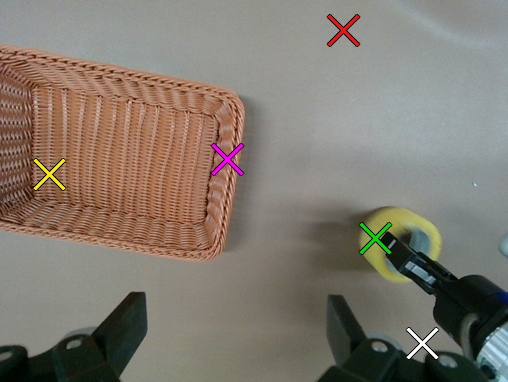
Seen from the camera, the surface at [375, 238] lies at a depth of 47.6 centimetres.
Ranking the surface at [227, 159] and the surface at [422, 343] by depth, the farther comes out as the surface at [422, 343].
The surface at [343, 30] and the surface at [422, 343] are 56.2 centimetres apart.
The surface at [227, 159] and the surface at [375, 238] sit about 25.9 centimetres from each other.
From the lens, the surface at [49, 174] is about 46.8 centimetres away.
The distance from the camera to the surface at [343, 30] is 45.3 centimetres.
